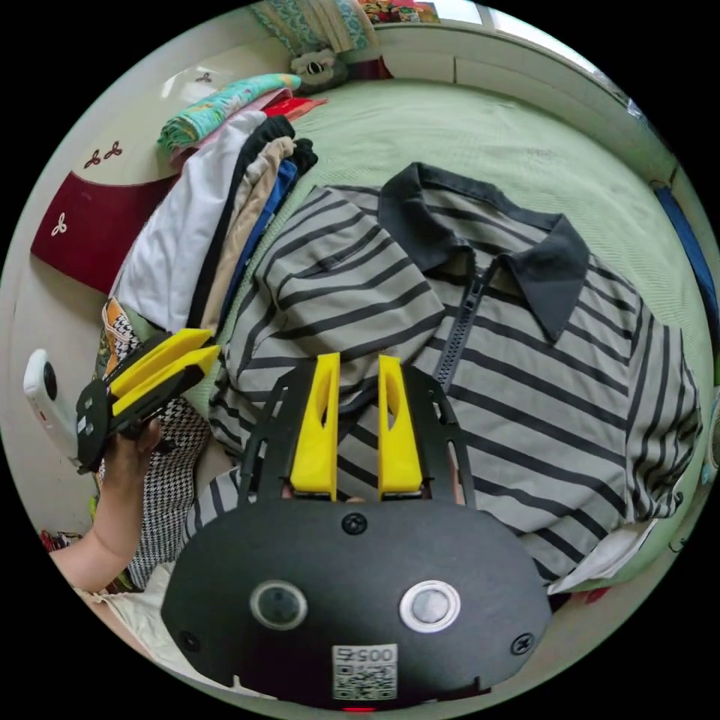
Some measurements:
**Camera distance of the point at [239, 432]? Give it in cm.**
23.6 centimeters

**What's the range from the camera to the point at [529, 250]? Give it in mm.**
166 millimeters

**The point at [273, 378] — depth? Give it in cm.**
21.0 centimeters

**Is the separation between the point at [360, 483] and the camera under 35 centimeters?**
Yes

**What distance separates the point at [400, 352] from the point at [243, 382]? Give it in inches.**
6.8 inches

